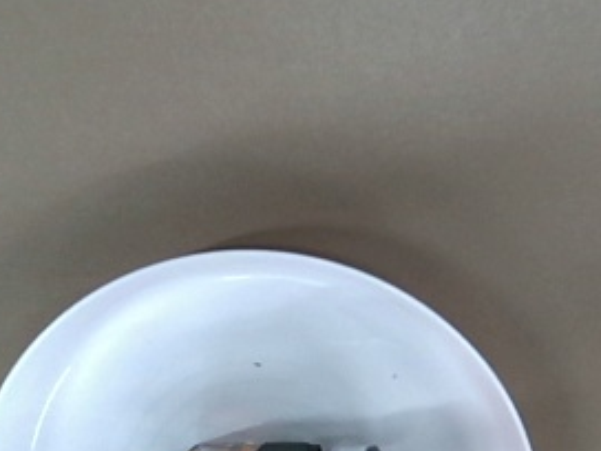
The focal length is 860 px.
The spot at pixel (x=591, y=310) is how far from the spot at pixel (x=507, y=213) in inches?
~1.7 inches
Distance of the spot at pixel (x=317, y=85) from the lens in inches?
~10.8 inches
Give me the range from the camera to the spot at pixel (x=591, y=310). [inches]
~10.8 inches
